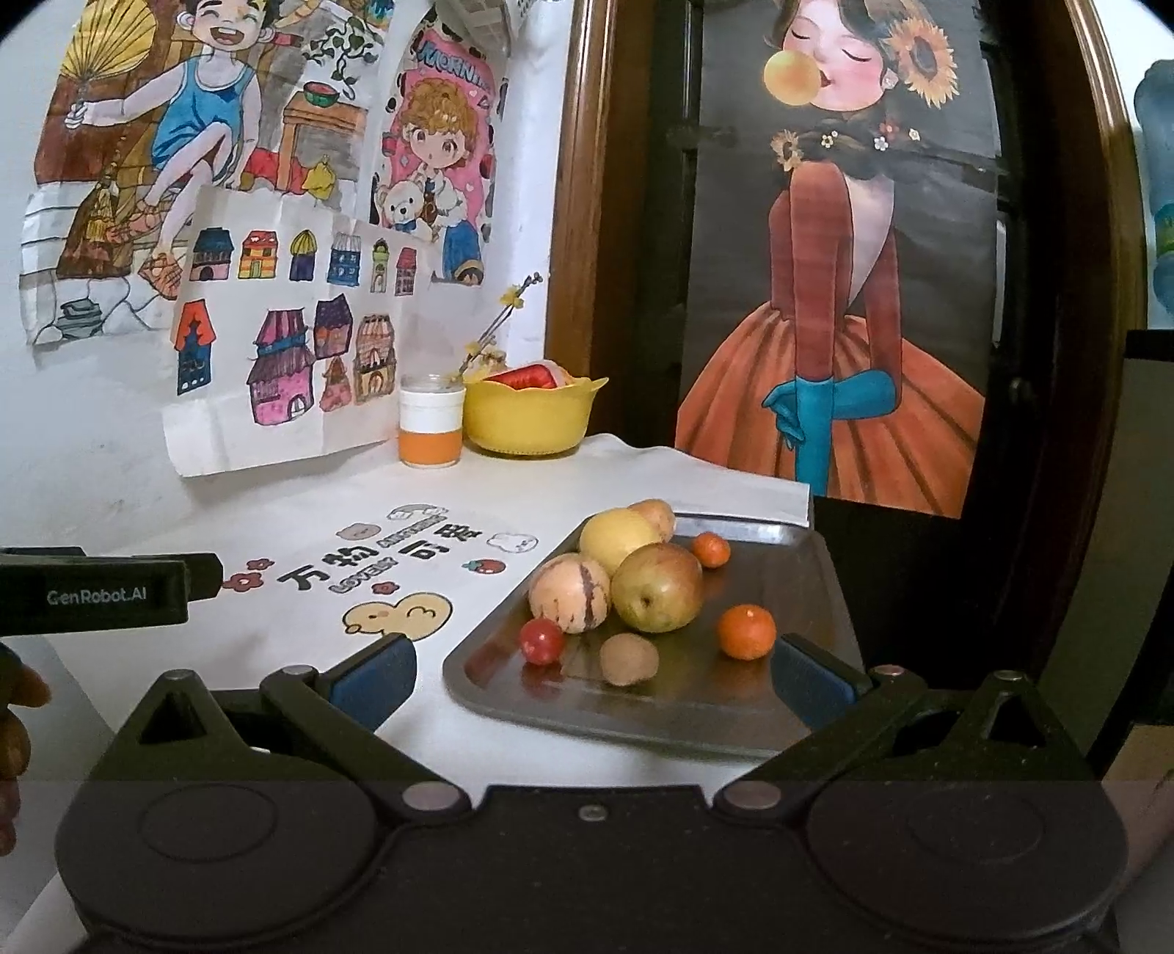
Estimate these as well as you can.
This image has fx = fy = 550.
Query: From where this photo was taken, how far away is the yellow bowl? Give it in cm.
Result: 67 centimetres
Query: Could you tell me whether the cherry tomato at x=540, y=641 would fit into a gap 1 centimetre wide?
Result: no
